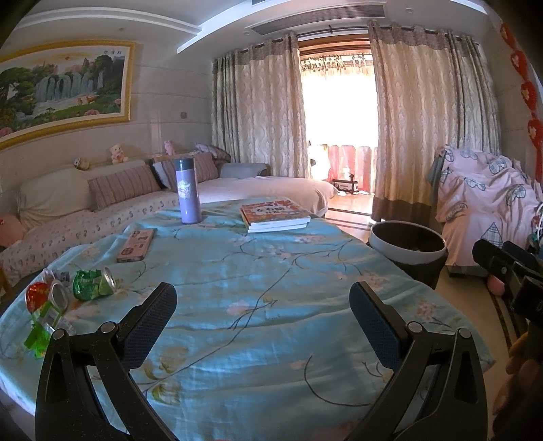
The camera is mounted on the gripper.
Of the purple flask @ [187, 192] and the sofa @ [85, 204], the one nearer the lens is the purple flask.
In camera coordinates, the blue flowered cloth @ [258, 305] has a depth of 268 millimeters.
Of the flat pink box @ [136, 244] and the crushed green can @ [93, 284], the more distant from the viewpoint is the flat pink box.
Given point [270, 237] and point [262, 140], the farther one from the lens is point [262, 140].
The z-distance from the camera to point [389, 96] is 1434 millimeters.
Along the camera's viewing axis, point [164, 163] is 1924 millimeters out.
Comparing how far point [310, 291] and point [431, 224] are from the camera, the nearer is point [310, 291].
